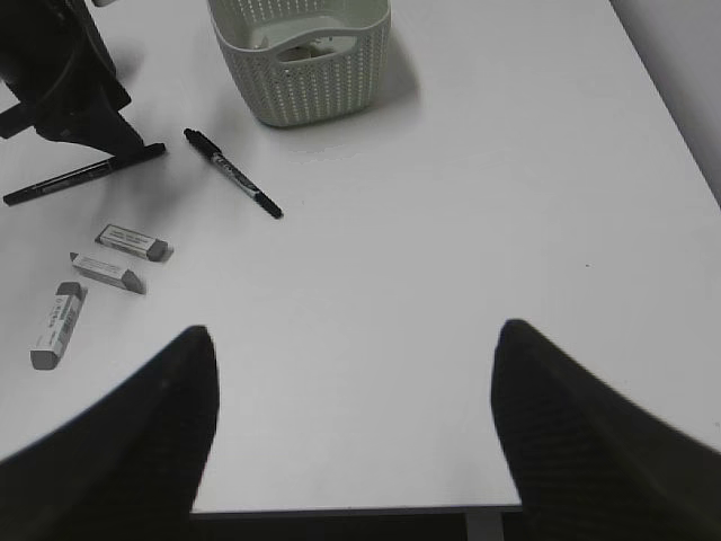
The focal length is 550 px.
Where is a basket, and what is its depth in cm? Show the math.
Location: (304, 59)
Opposite edges: (227, 63), (384, 63)
Span in the image = 384 - 227 = 157 px
True span: about 13.5 cm
Distance from the camera = focal length * true span / span in the image = 550 * 13.5 / 157 = 47.3 cm
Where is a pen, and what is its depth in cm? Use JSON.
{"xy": [204, 145], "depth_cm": 50.0}
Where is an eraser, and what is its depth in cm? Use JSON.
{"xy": [133, 242], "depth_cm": 43.2}
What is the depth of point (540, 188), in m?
0.45
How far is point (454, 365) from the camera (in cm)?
36.6
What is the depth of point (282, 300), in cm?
40.5
